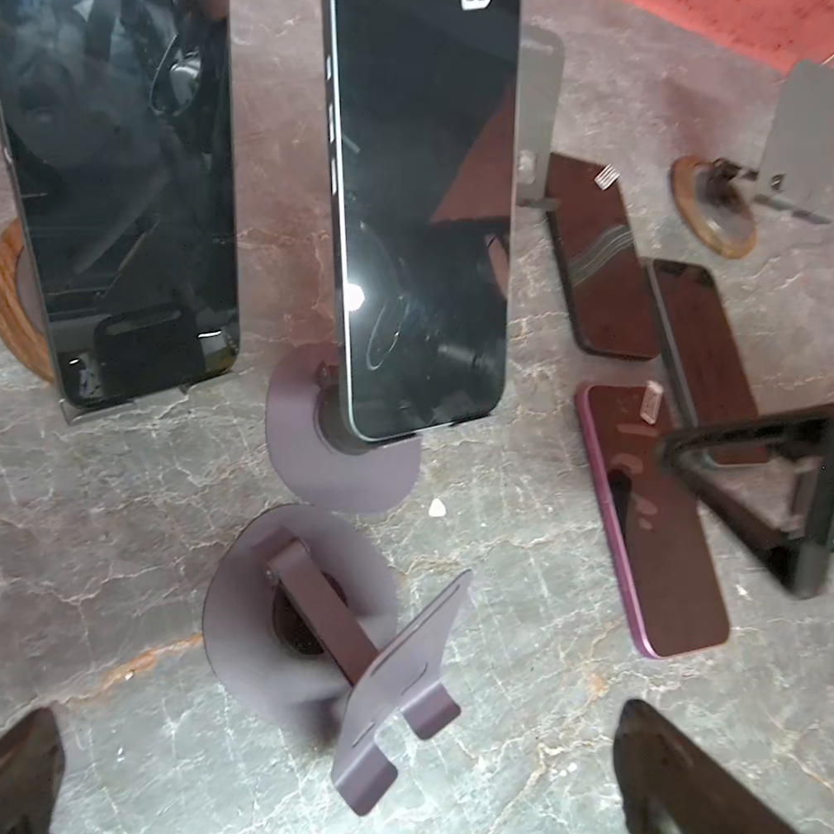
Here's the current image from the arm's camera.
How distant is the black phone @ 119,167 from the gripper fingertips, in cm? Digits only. 16.5
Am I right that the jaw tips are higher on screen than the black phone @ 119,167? no
